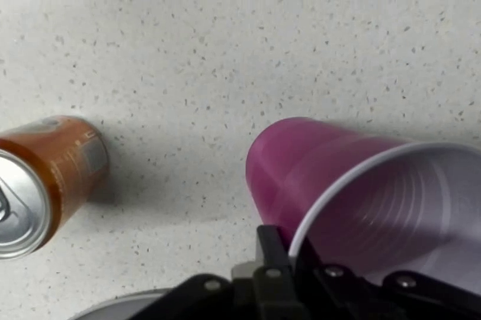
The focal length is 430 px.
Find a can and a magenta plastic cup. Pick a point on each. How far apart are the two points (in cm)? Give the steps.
Can: at (17, 179), depth ≈ 19.0 cm
Magenta plastic cup: at (399, 204), depth ≈ 18.8 cm
Offset in the image plane ≈ 16.6 cm
Depth offset = 19.0 - 18.8 = 0.2 cm
Distance = sqrt(offset in the image plane^2 + depth offset^2) = sqrt(16.6^2 + 0.2^2) = 16.6 cm
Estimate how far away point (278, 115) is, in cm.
27.9
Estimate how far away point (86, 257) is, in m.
0.312
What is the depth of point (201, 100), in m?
0.278
